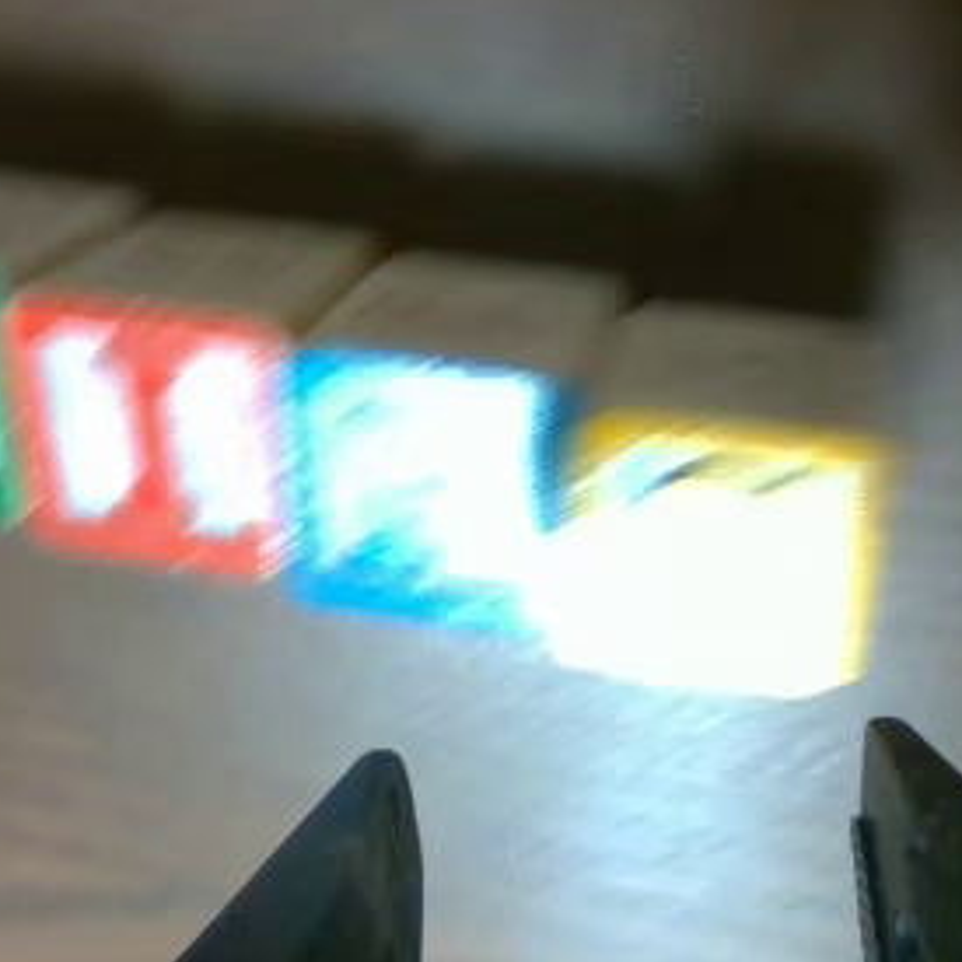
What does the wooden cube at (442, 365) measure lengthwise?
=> From one end to the other, the wooden cube at (442, 365) is roughly 42 mm.
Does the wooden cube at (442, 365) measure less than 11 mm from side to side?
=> Nope.
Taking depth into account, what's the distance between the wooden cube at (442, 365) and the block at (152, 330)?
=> Going straight from the wooden cube at (442, 365) to the block at (152, 330) covers 30 mm.
